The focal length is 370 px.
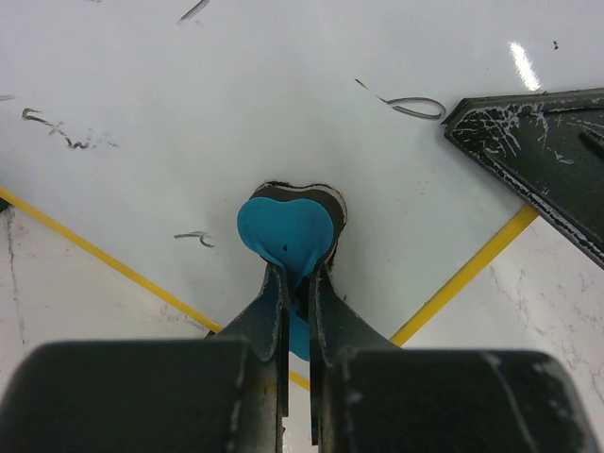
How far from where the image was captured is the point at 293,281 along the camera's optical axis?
0.442 feet

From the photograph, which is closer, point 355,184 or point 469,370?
point 469,370

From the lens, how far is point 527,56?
0.365 ft

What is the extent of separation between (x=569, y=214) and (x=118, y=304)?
216 mm

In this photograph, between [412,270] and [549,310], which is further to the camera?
[549,310]

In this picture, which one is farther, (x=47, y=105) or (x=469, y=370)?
(x=47, y=105)

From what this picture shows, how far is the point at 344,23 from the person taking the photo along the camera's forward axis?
12.3 cm

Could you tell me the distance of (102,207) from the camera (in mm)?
175

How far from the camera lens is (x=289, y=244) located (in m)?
0.133

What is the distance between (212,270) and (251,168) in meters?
0.061

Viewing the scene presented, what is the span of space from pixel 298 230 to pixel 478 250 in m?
0.068

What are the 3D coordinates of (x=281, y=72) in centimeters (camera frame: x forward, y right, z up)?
(13.6, -0.9, 5.7)

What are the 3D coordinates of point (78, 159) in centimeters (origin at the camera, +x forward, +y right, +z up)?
(16.8, -10.5, 3.2)

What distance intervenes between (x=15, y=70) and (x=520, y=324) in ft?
1.155

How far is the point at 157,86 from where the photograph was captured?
6.30 inches

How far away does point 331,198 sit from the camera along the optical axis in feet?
0.447

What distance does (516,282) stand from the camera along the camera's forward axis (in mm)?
304
